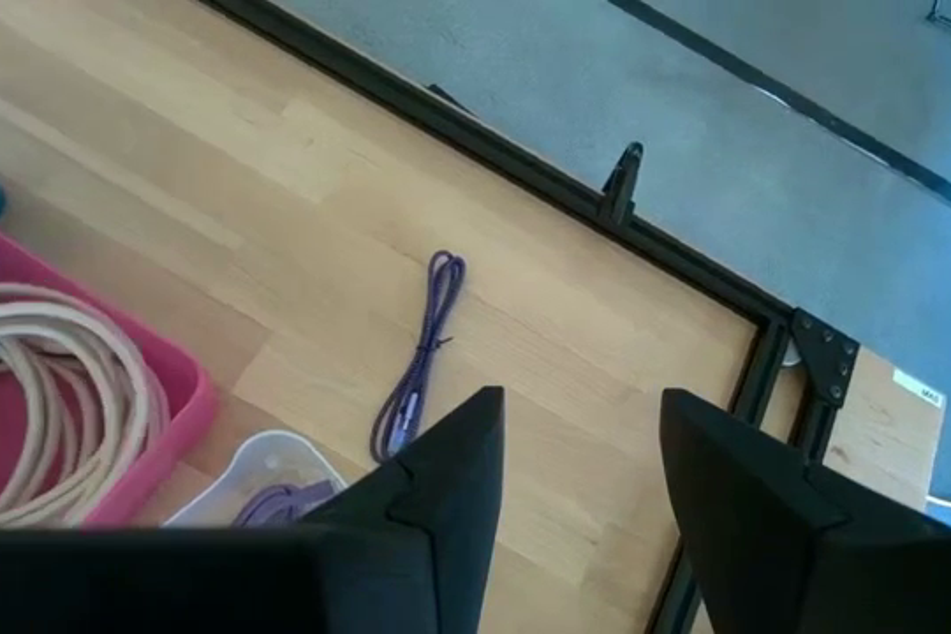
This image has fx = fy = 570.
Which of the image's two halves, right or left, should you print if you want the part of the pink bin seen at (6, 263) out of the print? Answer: Right
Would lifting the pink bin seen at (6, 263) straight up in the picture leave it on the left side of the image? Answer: Yes
